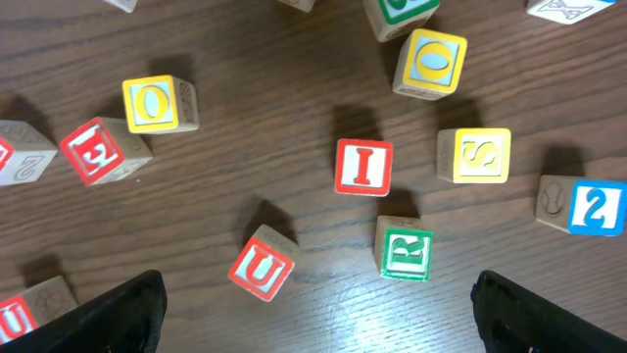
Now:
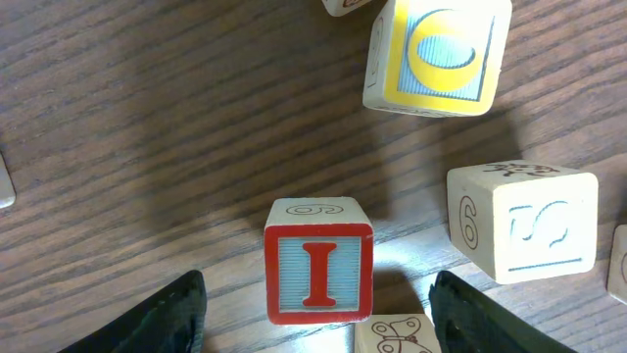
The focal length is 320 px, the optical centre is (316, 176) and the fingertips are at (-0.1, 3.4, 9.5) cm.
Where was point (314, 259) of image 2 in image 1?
[361, 158]
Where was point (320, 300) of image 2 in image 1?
[363, 180]
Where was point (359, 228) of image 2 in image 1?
[385, 144]
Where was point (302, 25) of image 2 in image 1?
[363, 46]
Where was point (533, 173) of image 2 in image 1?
[479, 127]
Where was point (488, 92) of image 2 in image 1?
[454, 82]
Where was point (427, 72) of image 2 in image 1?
[425, 70]
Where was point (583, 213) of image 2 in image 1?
[502, 149]
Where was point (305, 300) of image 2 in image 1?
[354, 179]
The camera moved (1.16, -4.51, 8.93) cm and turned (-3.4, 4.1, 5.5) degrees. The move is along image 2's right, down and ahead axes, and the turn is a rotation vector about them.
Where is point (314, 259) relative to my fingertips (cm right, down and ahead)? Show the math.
Same point in image 1: (361, 158)
Lens distortion: small
With the camera's turn undone = (361, 158) rotated by (3.4, -4.1, -5.5) degrees = (335, 136)
Disparity in y = 136 - 259 = -123 px
Pixels from centre = 136 - 176 = -40 px
Depth = (focal length * move down - pixels from centre * move ahead) / disparity = (320 * (-4.51) - (-40) * 8.93) / (-123) = (-1443.2 - (-357.2)) / (-123) = -1086 / (-123) = 8.8 cm
Right of the camera = (x - centre x) * depth / focal length = (314 - 316) * 8.8 / 320 = -0.1 cm
Down from the camera = (y - centre y) * depth / focal length = (259 - 176) * 8.8 / 320 = 2.3 cm
From the fingertips = (right, down, depth) - fingertips = (-0.1, 2.3, 8.8) - (-0.1, 3.4, 9.5) = (0.0, -1.1, -0.7) cm
Between the fingers? maybe
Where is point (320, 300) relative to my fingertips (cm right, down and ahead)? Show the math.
Same point in image 1: (363, 180)
Lens distortion: small
With the camera's turn undone = (363, 180) rotated by (3.4, -4.1, -5.5) degrees = (339, 158)
Disparity in y = 158 - 300 = -142 px
Pixels from centre = 158 - 176 = -18 px
Depth = (focal length * move down - pixels from centre * move ahead) / disparity = (320 * (-4.51) - (-18) * 8.93) / (-142) = (-1443.2 - (-160.74)) / (-142) = -1282.46 / (-142) = 9.0 cm
Right of the camera = (x - centre x) * depth / focal length = (320 - 316) * 9.0 / 320 = 0.1 cm
Down from the camera = (y - centre y) * depth / focal length = (300 - 176) * 9.0 / 320 = 3.5 cm
From the fingertips = (right, down, depth) - fingertips = (0.1, 3.5, 9.0) - (-0.1, 3.4, 9.5) = (0.2, 0.1, -0.5) cm
Between the fingers? yes
